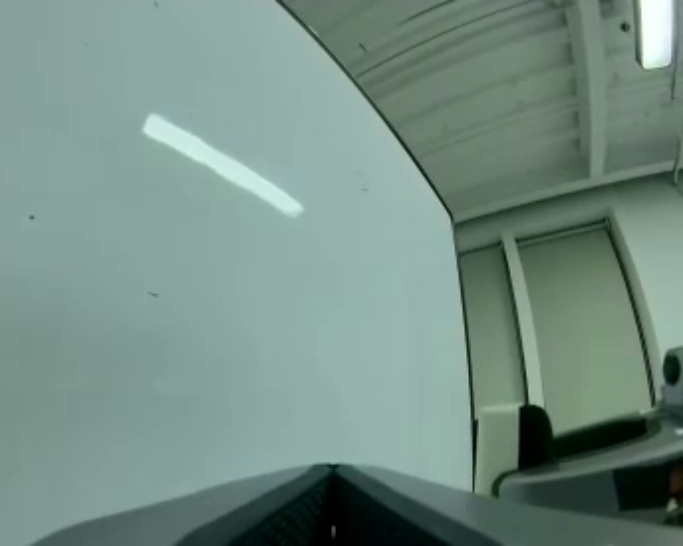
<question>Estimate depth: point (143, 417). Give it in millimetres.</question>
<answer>129 millimetres</answer>
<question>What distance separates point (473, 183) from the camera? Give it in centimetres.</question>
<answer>196.1 centimetres</answer>
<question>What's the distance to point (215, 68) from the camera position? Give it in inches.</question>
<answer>9.5 inches</answer>
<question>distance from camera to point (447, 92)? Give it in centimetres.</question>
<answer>146.9 centimetres</answer>
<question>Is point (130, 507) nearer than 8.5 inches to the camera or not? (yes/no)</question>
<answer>yes</answer>
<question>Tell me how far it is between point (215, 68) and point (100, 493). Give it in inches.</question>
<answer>12.8 inches</answer>
